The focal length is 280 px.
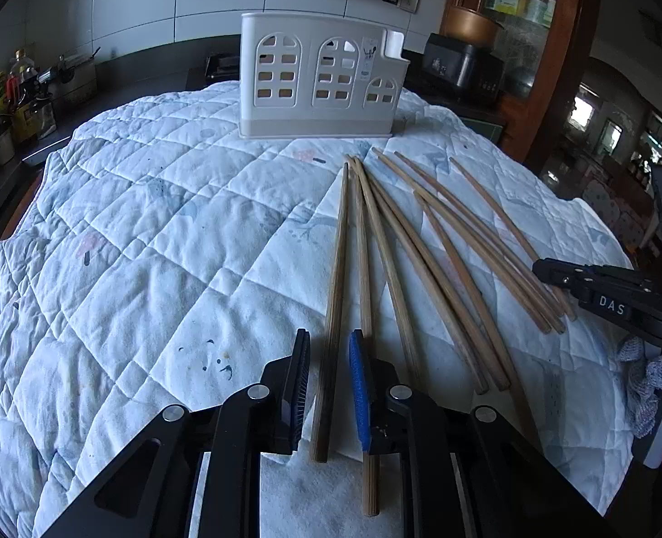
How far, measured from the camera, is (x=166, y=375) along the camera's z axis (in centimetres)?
11.2

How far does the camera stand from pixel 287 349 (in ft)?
0.430

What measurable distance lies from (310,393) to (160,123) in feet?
1.314

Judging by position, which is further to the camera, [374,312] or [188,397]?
[374,312]

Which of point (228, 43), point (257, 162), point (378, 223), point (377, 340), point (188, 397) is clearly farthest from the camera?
point (228, 43)

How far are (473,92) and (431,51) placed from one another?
239 millimetres

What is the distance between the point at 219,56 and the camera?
589 mm

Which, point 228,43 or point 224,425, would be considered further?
point 228,43

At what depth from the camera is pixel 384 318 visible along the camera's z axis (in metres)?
0.152

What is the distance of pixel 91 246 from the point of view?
0.153m

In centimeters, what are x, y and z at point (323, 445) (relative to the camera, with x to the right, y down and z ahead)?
(-0.3, 7.4, 10.1)

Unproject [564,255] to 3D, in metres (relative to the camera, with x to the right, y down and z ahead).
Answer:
(0.259, -0.015, 0.230)

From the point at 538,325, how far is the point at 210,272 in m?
0.226

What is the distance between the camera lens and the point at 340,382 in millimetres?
125

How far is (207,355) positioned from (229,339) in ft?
0.046

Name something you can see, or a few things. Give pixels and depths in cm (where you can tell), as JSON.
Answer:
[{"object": "grey knitted glove", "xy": [659, 383]}, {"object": "white quilted cloth", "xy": [145, 255], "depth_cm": 15.6}]

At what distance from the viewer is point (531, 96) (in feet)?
2.388

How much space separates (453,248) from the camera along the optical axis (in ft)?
0.644
